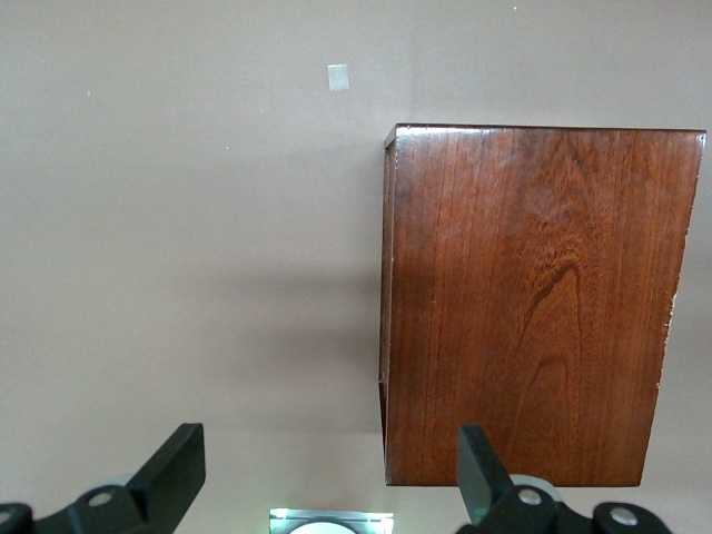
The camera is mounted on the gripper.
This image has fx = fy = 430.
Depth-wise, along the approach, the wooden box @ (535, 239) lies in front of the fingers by 21.5 cm.
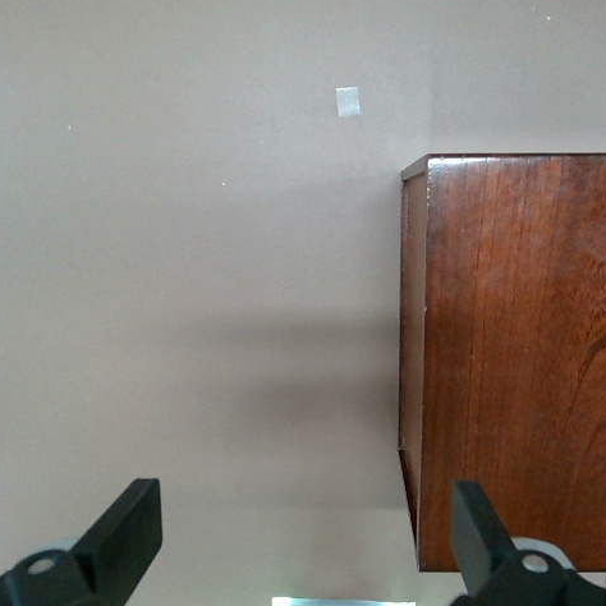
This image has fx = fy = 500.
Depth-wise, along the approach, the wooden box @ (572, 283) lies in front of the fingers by 21.1 cm.
